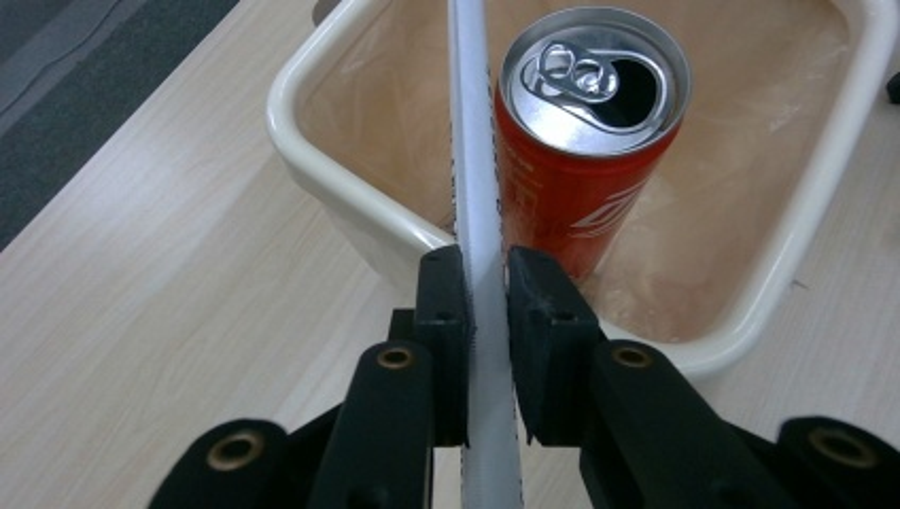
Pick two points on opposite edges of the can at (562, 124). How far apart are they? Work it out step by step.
Physical size ≈ 5.2 cm
Endpoints: (497, 92), (653, 170)
Size in pixels = √((653 − 497)² + (170 − 92)²) = 174 px
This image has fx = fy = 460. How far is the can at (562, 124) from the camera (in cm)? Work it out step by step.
Distance from the camera = focal length × physical size / size in pixels = 460 × 5.2 / 174 = 13.7 cm
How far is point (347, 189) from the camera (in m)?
0.130
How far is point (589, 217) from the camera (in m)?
0.157
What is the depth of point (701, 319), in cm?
13.2
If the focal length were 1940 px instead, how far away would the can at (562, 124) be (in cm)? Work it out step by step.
Distance from the camera = focal length × physical size / size in pixels = 1940 × 5.2 / 174 = 58.0 cm
